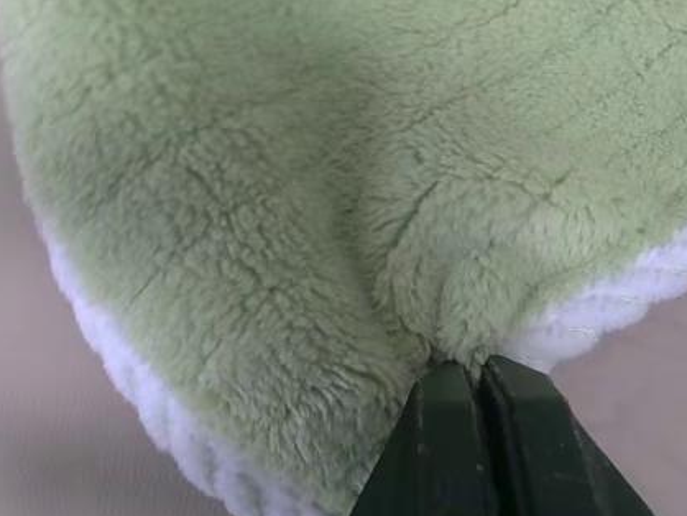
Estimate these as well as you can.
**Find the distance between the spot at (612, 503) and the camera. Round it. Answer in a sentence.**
The spot at (612, 503) lies at roughly 0.06 m from the camera.

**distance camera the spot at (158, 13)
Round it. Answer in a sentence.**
The camera sees the spot at (158, 13) at a depth of 0.10 m.

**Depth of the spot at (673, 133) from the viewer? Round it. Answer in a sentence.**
The spot at (673, 133) is at a depth of 0.10 m.

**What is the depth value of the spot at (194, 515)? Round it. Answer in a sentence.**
The distance from the camera to the spot at (194, 515) is 0.09 m.

